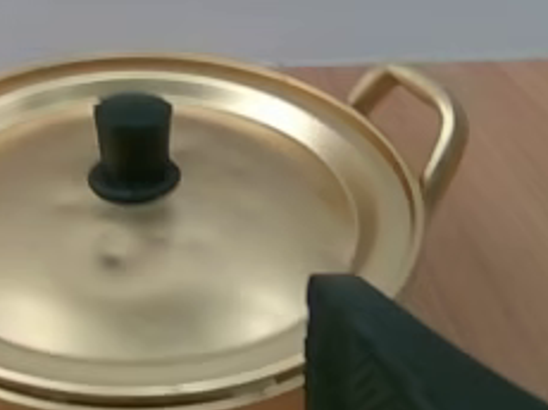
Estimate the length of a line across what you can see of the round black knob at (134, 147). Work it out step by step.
Actual size ≈ 3.1 cm
Endpoints: (134, 94), (134, 201)
Apparent size = 201 - 94 = 107 px
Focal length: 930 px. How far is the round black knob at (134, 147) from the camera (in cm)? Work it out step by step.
Depth = focal length · actual size / apparent size = 930 · 3.1 / 107 = 26.9 cm
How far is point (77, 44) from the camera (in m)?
0.496
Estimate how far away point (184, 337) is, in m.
0.227
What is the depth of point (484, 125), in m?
0.455
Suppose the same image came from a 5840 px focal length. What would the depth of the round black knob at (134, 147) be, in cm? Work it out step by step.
Depth = focal length · actual size / apparent size = 5840 · 3.1 / 107 = 169.2 cm
